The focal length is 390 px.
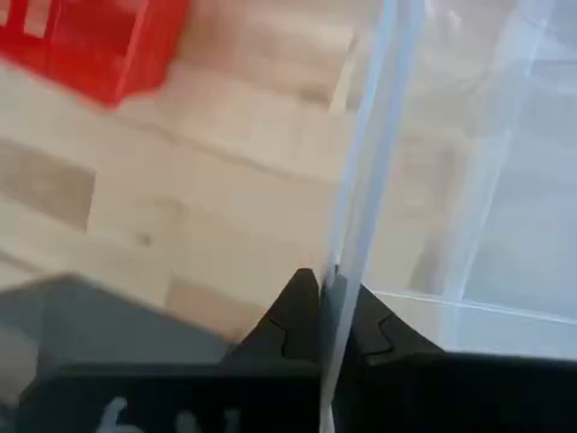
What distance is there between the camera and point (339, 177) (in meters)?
0.239

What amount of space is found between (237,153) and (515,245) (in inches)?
6.78

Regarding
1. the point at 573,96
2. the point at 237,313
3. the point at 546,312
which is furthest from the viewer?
the point at 237,313

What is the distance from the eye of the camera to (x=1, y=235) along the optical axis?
304 mm

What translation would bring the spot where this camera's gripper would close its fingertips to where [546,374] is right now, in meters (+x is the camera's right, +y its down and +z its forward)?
(0.018, -0.005, -0.073)

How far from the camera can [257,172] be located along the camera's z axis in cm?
24.9

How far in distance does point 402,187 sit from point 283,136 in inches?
3.04

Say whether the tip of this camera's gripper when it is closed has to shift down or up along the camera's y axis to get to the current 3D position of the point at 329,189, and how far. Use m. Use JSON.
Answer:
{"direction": "up", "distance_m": 0.036}

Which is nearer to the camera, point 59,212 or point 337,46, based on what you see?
point 337,46

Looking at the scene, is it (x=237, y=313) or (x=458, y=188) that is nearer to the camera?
(x=458, y=188)

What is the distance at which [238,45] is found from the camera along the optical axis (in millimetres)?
236

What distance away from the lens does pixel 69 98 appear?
0.876ft

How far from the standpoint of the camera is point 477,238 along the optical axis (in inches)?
9.02

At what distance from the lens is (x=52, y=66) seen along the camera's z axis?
0.709ft

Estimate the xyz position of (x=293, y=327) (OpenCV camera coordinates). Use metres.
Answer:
(0.001, 0.020, 0.070)

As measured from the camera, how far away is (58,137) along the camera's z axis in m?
0.275

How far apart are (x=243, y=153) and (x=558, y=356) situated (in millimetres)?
223

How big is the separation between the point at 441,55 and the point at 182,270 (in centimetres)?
21.0

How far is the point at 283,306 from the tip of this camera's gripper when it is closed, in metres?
0.030

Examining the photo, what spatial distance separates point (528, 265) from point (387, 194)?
0.088m

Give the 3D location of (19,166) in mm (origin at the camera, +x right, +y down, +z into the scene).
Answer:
(-205, -38, 288)

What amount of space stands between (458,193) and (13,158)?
0.314 m

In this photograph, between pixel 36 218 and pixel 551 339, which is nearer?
pixel 551 339

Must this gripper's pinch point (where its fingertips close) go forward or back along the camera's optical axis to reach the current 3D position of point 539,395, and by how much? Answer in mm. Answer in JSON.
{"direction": "back", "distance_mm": 74}

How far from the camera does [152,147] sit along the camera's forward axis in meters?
0.261

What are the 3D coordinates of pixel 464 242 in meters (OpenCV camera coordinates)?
(0.102, 0.015, 0.231)

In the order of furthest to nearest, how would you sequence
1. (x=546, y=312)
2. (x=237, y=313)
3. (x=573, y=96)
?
(x=237, y=313), (x=546, y=312), (x=573, y=96)
